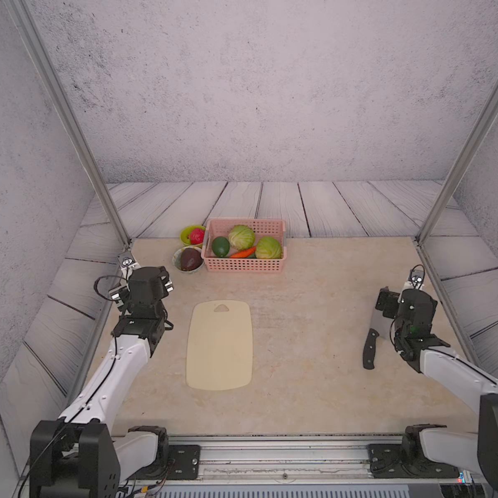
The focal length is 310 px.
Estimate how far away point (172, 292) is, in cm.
79.9
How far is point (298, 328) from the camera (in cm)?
98.9
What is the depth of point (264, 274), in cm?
112.2
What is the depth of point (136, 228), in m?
1.236
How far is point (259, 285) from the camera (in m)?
1.098
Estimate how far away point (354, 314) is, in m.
1.019
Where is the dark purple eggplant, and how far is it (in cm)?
(191, 260), 108.2 cm
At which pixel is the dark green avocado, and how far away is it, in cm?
(219, 245), 116.8 cm
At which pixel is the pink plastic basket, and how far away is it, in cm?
(240, 245), 114.8 cm
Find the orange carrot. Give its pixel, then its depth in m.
(244, 253), 1.174 m
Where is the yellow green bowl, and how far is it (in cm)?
(185, 237), 120.1 cm
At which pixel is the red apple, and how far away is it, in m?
(196, 235), 1.165 m
